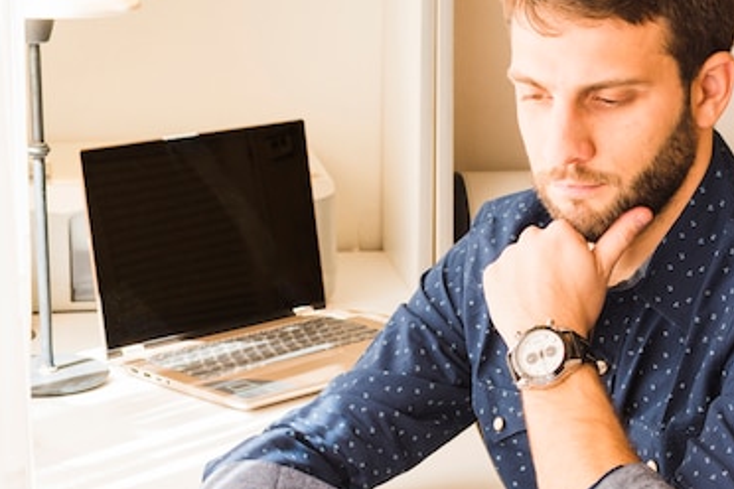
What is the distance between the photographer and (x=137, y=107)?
2.78 m

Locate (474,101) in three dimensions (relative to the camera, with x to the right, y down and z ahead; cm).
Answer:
(20, -26, 297)

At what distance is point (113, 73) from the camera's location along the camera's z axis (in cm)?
276

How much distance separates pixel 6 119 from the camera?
0.88 m

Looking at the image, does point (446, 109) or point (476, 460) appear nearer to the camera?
point (476, 460)

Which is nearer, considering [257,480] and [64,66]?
[257,480]

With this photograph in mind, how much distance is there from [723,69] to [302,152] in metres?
0.93

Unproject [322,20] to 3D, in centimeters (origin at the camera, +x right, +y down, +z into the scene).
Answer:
(-8, -39, 283)

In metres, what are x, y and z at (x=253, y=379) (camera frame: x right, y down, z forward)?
(-0.14, 0.17, 2.04)

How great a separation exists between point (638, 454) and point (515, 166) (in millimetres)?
1549

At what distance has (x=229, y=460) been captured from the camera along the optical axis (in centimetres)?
157

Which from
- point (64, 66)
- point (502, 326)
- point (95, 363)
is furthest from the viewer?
point (64, 66)

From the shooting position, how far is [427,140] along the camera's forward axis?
97.6 inches

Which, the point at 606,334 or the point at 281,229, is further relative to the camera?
the point at 281,229

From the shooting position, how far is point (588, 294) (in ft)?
4.88

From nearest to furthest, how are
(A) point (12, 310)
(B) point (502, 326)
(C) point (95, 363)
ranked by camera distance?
(A) point (12, 310)
(B) point (502, 326)
(C) point (95, 363)

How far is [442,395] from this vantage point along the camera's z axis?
1675mm

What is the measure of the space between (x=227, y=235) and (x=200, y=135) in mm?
147

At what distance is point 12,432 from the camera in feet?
3.03

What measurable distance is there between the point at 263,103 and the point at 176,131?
160mm

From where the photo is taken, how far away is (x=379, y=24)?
284 centimetres

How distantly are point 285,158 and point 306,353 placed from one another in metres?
0.34

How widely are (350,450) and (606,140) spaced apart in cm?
40
